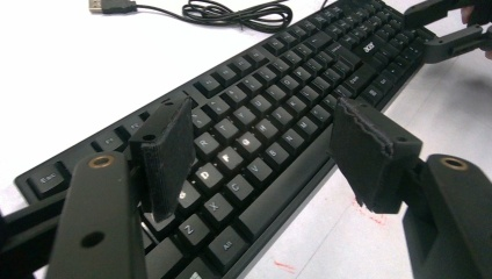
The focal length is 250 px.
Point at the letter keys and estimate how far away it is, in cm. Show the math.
Position in the image: (232, 157)
Edge pixels: (221, 152), (237, 168)
Size in the image = √((237 − 221)² + (168 − 152)²) = 23 px
Physical size ≈ 1.5 cm
Distance from the camera = focal length × physical size ÷ size in the image = 250 × 1.5 ÷ 23 = 16.3 cm
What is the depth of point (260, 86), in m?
0.212
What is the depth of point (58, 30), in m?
0.242
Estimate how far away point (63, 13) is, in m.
0.259
